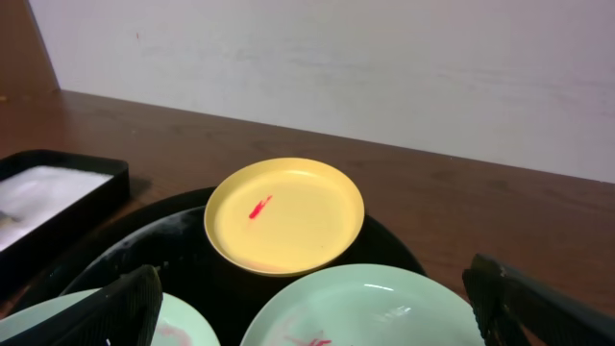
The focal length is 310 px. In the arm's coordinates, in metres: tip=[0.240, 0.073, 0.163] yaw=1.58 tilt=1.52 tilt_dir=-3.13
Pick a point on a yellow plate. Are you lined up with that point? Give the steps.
Yellow plate: at (285, 216)
Spot straight below the gripper: below the picture
Offset right in the picture ≈ -0.021 m
Offset up in the picture ≈ 0.235 m
Picture right, in the arm's axes = (cos(yaw), sin(yaw)) = (cos(1.58), sin(1.58)) = (-0.009, 1.000)
Picture up, in the arm's axes = (-sin(yaw), cos(yaw)) = (-1.000, -0.009)
Move = offset right * picture right + offset up * picture up = -0.021 * (-0.009, 1.000) + 0.235 * (-1.000, -0.009) = (-0.235, -0.023) m
New position = tip + move = (0.240, 0.073) + (-0.235, -0.023) = (0.005, 0.050) m
Length of the move = sqrt((-0.235)^2 + (-0.023)^2) = 0.236 m
Lined up (within 0.02 m)? 0.236 >= 0.02, so no
